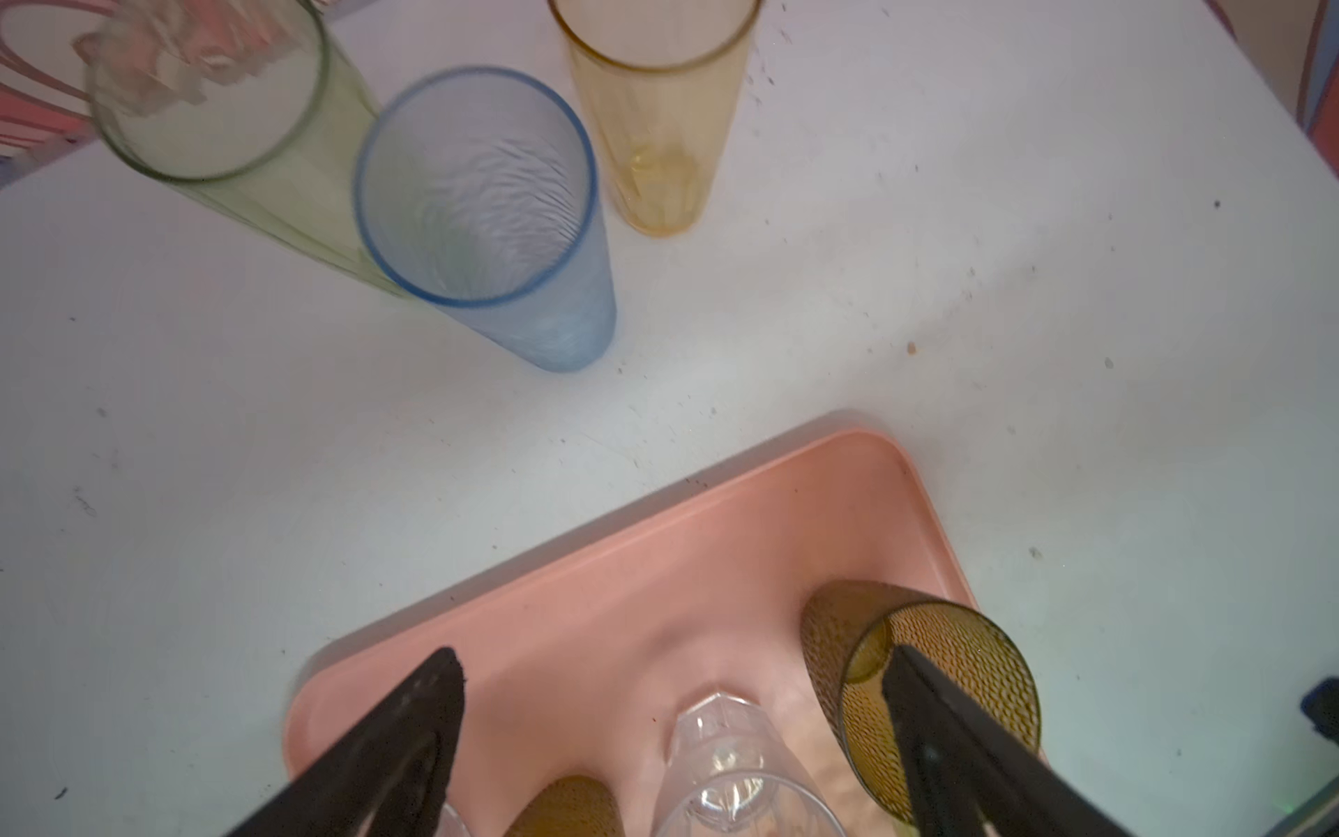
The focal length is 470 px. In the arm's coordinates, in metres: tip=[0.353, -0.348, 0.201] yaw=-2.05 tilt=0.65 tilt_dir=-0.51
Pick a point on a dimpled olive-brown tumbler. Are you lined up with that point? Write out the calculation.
Dimpled olive-brown tumbler: pixel (862, 617)
Where the gripper would land if lowered vertically: (662, 565)
Error right in the picture ≈ 0.081 m
Error up in the picture ≈ -0.011 m
Picture right, in the arm's axes = (cos(yaw), sin(yaw)) = (cos(-2.05), sin(-2.05)) = (-0.461, -0.887)
Picture up, in the arm's axes = (-sin(yaw), cos(yaw)) = (0.887, -0.461)
Move = error right × picture right + error up × picture up = 0.081 × (-0.461, -0.887) + (-0.011) × (0.887, -0.461) = (-0.047, -0.067) m
New position = tip + move = (0.353, -0.348) + (-0.047, -0.067) = (0.306, -0.415) m
Distance to move = √((-0.047)² + (-0.067)²) = 0.082 m
Lined up (within 0.02 m)? 0.082 ≥ 0.02, so no
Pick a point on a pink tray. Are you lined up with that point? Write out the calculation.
Pink tray: pixel (657, 617)
Where the gripper would land if lowered vertically: (662, 565)
Error right in the picture ≈ -0.003 m
Error up in the picture ≈ -0.027 m
Picture right, in the arm's axes = (cos(yaw), sin(yaw)) = (cos(-2.05), sin(-2.05)) = (-0.461, -0.887)
Picture up, in the arm's axes = (-sin(yaw), cos(yaw)) = (0.887, -0.461)
Move = error right × picture right + error up × picture up = -0.003 × (-0.461, -0.887) + (-0.027) × (0.887, -0.461) = (-0.023, 0.015) m
New position = tip + move = (0.353, -0.348) + (-0.023, 0.015) = (0.330, -0.333) m
Distance to move = √((-0.023)² + 0.015²) = 0.027 m
Lined up (within 0.02 m)? 0.027 ≥ 0.02, so no
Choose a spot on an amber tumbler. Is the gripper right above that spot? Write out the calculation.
Amber tumbler: pixel (667, 79)
Where the gripper would land if lowered vertically: (662, 565)
Error right in the picture ≈ 0.001 m
Error up in the picture ≈ 0.172 m
Picture right, in the arm's axes = (cos(yaw), sin(yaw)) = (cos(-2.05), sin(-2.05)) = (-0.461, -0.887)
Picture up, in the arm's axes = (-sin(yaw), cos(yaw)) = (0.887, -0.461)
Move = error right × picture right + error up × picture up = 0.001 × (-0.461, -0.887) + 0.172 × (0.887, -0.461) = (0.152, -0.080) m
New position = tip + move = (0.353, -0.348) + (0.152, -0.080) = (0.505, -0.428) m
Distance to move = √(0.152² + (-0.080)²) = 0.172 m
Lined up (within 0.02 m)? 0.172 ≥ 0.02, so no
